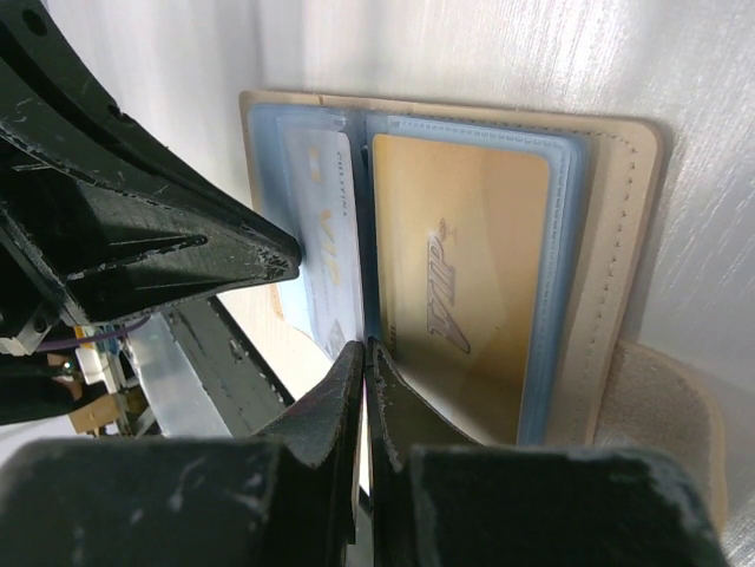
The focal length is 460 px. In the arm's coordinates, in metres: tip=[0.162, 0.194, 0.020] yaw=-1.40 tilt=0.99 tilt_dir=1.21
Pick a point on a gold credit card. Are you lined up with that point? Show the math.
Gold credit card: at (460, 209)
Where the gripper would land if it went straight down: (391, 339)
Offset right in the image: about 0.031 m
Offset up in the image: about 0.052 m
Image right, in the arm's axes = (cos(yaw), sin(yaw)) = (cos(-1.40), sin(-1.40)) = (0.170, -0.985)
Image up, in the arm's axes = (-sin(yaw), cos(yaw)) = (0.985, 0.170)
Move = offset right * image right + offset up * image up = 0.031 * (0.170, -0.985) + 0.052 * (0.985, 0.170) = (0.056, -0.022) m
New position = tip + move = (0.162, 0.194) + (0.056, -0.022) = (0.218, 0.172) m
Length of the move = sqrt(0.056^2 + (-0.022)^2) = 0.060 m
Lined up (within 0.02 m)? 0.060 >= 0.02, so no
